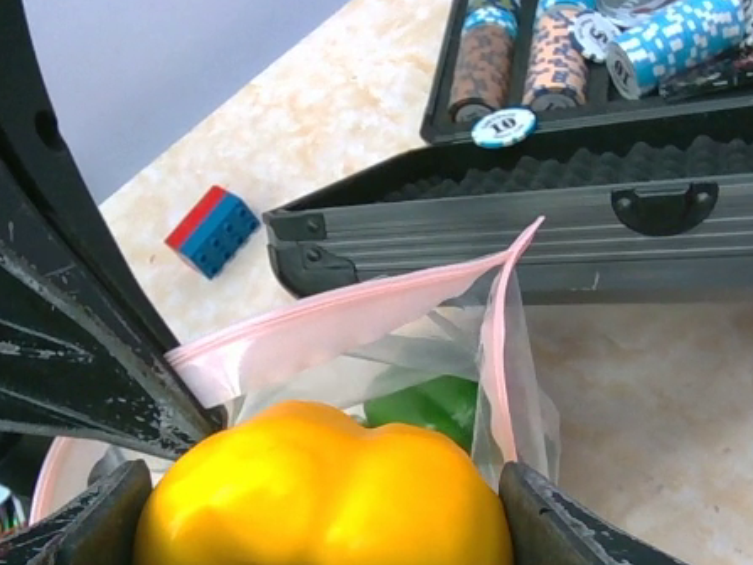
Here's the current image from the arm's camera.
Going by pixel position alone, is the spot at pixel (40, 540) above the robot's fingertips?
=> No.
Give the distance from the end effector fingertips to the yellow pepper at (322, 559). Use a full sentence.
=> The gap between the jaw tips and the yellow pepper at (322, 559) is about 3.6 centimeters.
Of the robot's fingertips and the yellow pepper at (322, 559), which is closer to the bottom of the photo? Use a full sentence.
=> The yellow pepper at (322, 559) is closer to the bottom edge than the robot's fingertips.
